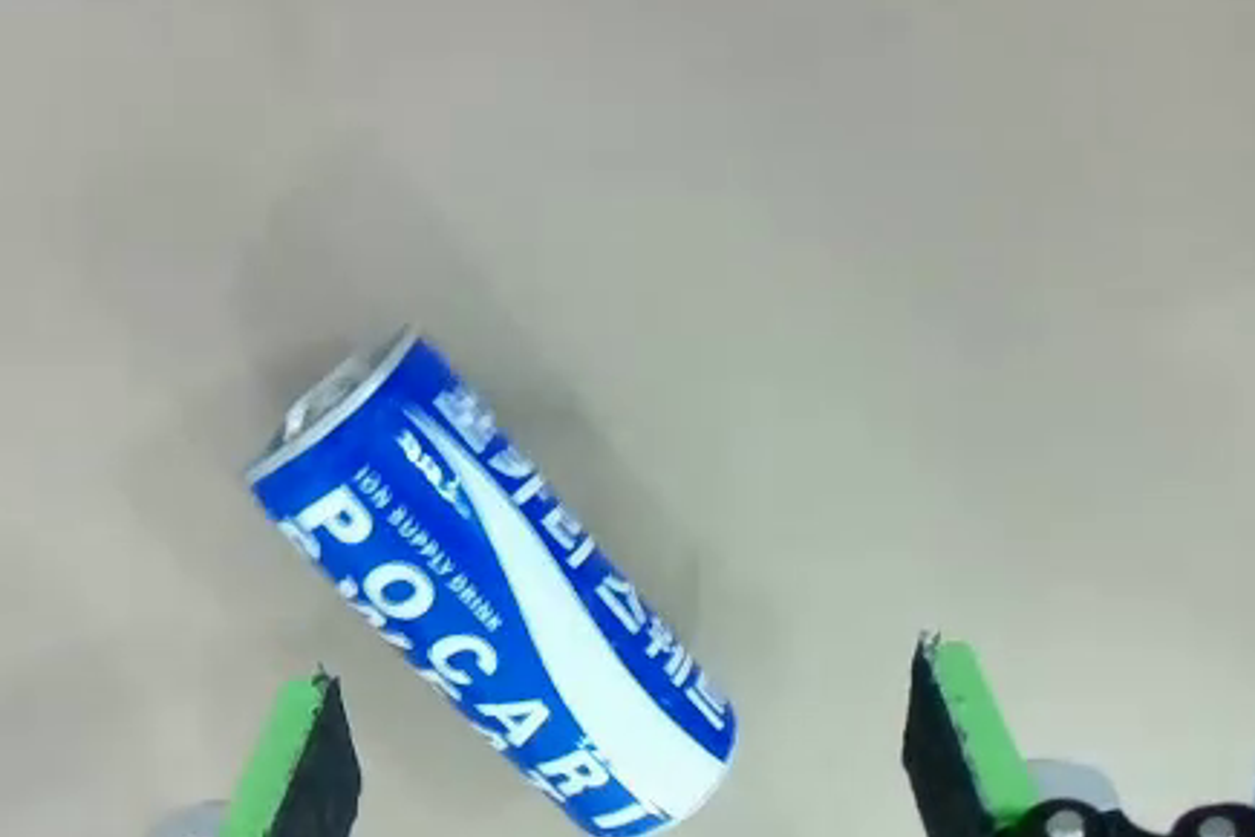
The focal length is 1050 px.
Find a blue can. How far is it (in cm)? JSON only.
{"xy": [393, 477], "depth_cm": 19.8}
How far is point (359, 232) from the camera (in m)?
0.24
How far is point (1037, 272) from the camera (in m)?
0.28
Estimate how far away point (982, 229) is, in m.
0.28
